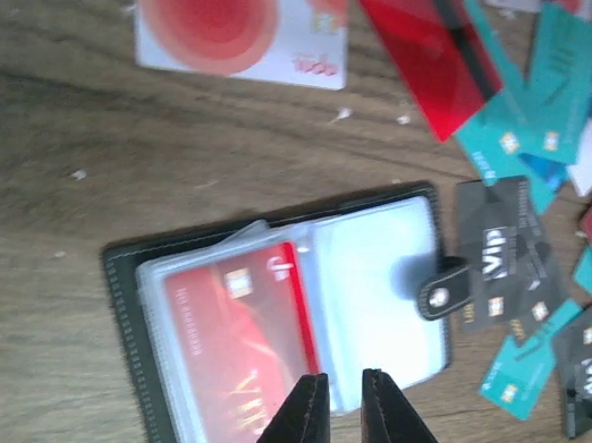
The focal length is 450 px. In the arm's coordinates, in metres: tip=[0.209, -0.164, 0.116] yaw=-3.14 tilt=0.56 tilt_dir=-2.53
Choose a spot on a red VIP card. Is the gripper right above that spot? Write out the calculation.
Red VIP card: at (237, 307)
Where the gripper would land: (239, 300)
Gap right in the picture ≈ 0.000 m
Gap up in the picture ≈ -0.003 m
Picture right, in the arm's axes = (cos(yaw), sin(yaw)) = (cos(-3.14), sin(-3.14)) = (-1.000, -0.002)
Picture up, in the arm's axes = (-sin(yaw), cos(yaw)) = (0.002, -1.000)
Move = gap right · picture right + gap up · picture up = 0.000 · (-1.000, -0.002) + (-0.003) · (0.002, -1.000) = (0.000, 0.003) m
Target = tip + move = (0.209, -0.164) + (0.000, 0.003) = (0.209, -0.161) m
Length of the move = √(0.000² + 0.003²) = 0.003 m
Lined up (within 0.02 m)? 0.003 < 0.02, so yes
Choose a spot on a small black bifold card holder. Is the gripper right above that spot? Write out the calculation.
Small black bifold card holder: at (444, 292)
Where the gripper would land: (239, 300)
Gap right in the picture ≈ 0.096 m
Gap up in the picture ≈ -0.006 m
Picture right, in the arm's axes = (cos(yaw), sin(yaw)) = (cos(-3.14), sin(-3.14)) = (-1.000, -0.002)
Picture up, in the arm's axes = (-sin(yaw), cos(yaw)) = (0.002, -1.000)
Move = gap right · picture right + gap up · picture up = 0.096 · (-1.000, -0.002) + (-0.006) · (0.002, -1.000) = (-0.096, 0.006) m
Target = tip + move = (0.209, -0.164) + (-0.096, 0.006) = (0.113, -0.158) m
Length of the move = √((-0.096)² + 0.006²) = 0.096 m
Lined up (within 0.02 m)? 0.096 ≥ 0.02, so no
